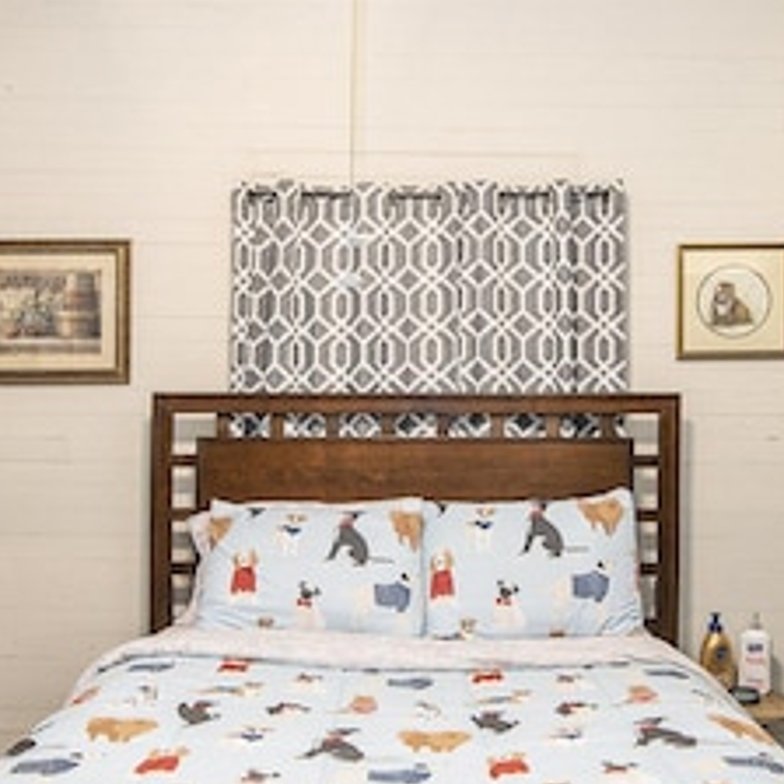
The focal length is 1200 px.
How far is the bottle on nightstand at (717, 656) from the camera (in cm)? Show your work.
Endpoints: (712, 612), (724, 687)
Real size ≈ 24.6 cm
Apparent size = sqrt((724 - 712)^2 + (687 - 612)^2) = 76 px
Distance = focal length * real size / apparent size = 1200 * 24.6 / 76 = 388.4 cm
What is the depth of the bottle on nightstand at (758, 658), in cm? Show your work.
Endpoints: (754, 616), (757, 702)
Real size ≈ 28.2 cm
Apparent size = sqrt((757 - 754)^2 + (702 - 616)^2) = 86 px
Distance = focal length * real size / apparent size = 1200 * 28.2 / 86 = 393.5 cm
